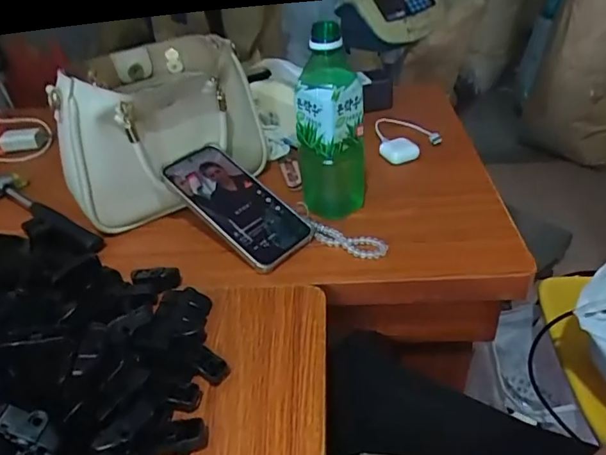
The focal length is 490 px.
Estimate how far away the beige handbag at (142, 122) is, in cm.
57.6
